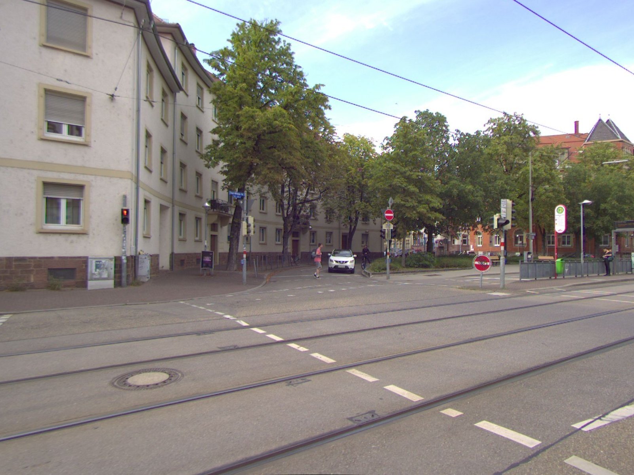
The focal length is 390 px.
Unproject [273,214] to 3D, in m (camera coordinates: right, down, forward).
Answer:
(-4.65, -2.30, 41.36)

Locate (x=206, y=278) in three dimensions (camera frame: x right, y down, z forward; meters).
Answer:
(-5.14, 1.85, 18.12)

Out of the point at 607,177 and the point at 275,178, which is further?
the point at 607,177

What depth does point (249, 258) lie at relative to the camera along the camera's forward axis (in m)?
31.3

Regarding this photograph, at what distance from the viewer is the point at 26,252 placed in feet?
42.2

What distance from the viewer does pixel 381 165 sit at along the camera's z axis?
30293 millimetres

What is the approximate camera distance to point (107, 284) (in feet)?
45.3

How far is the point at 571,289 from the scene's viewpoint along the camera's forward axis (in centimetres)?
1434

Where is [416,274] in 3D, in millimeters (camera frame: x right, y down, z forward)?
(5927, 2153, 23211)

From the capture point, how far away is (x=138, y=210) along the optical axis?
16.9 m

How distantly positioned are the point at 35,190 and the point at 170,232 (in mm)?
9686

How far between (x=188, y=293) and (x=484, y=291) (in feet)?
33.6

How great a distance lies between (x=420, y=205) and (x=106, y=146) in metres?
20.2

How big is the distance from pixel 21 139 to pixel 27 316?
6924 mm

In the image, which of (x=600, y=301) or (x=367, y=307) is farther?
(x=600, y=301)

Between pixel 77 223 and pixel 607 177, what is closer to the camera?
pixel 77 223

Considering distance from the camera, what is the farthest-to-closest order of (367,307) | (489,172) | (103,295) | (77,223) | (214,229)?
(489,172) → (214,229) → (77,223) → (103,295) → (367,307)

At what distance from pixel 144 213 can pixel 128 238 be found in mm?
3848

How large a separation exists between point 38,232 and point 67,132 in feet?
16.2

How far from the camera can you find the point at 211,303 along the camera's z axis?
1075 centimetres

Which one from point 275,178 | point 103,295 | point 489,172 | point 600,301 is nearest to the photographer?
point 600,301

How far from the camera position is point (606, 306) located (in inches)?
400

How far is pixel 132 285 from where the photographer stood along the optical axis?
47.1 ft
